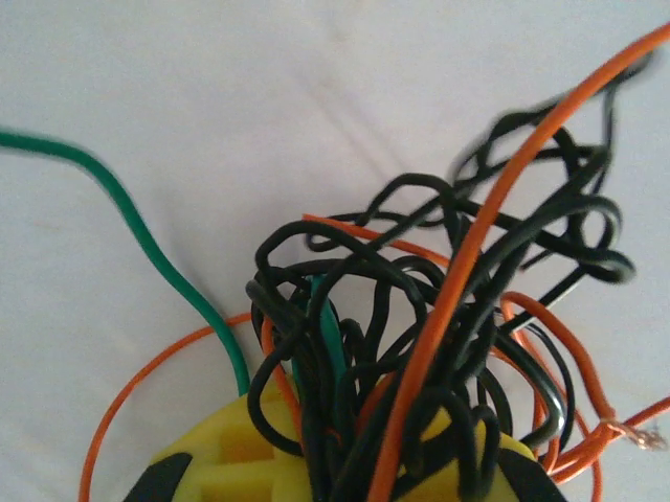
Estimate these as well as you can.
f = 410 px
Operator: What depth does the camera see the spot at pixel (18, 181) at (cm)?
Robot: 13
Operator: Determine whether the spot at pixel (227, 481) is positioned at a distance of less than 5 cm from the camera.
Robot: no
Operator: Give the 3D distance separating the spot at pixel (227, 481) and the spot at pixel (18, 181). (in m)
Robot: 0.12
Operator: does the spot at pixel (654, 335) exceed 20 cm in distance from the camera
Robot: no
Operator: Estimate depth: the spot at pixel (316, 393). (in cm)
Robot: 8
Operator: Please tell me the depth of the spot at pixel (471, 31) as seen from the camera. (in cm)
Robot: 14
